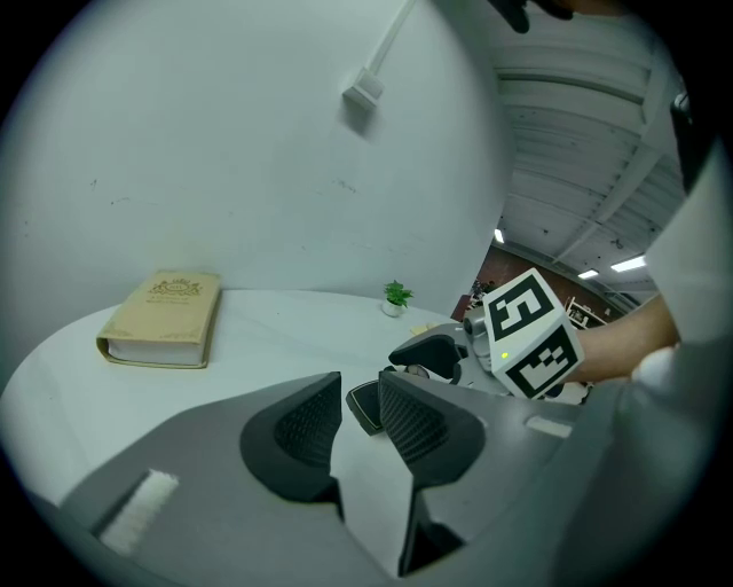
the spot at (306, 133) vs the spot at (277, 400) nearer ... the spot at (277, 400)
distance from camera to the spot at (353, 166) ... 412 mm
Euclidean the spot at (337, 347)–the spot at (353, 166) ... 457 mm
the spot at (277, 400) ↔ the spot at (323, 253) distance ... 452 mm
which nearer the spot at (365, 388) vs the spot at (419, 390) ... the spot at (419, 390)
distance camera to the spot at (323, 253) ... 486 mm
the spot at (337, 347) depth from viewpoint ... 321 mm
